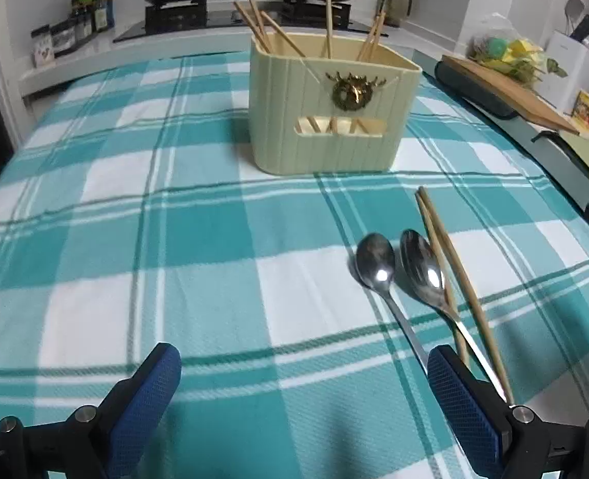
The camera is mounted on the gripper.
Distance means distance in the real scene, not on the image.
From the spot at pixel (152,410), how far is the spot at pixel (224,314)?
around 128 mm

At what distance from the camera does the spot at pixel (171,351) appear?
around 101 mm

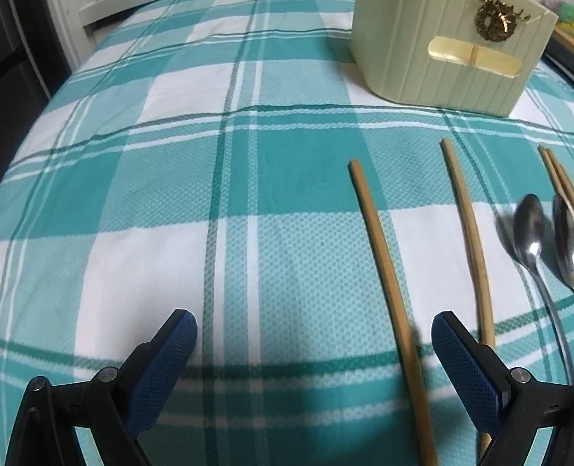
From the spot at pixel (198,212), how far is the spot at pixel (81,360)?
around 107 mm

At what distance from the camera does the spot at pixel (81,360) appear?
around 113 mm

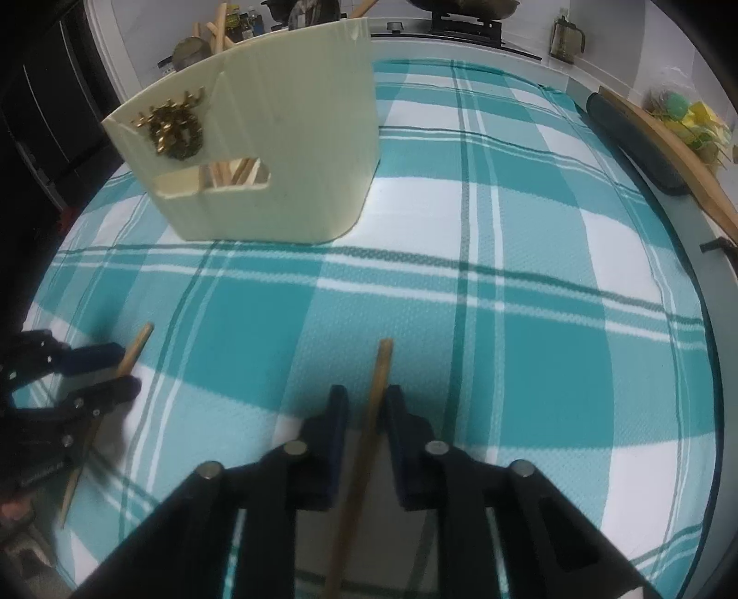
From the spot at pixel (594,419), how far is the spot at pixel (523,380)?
around 51 mm

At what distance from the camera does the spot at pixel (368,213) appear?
around 177 mm

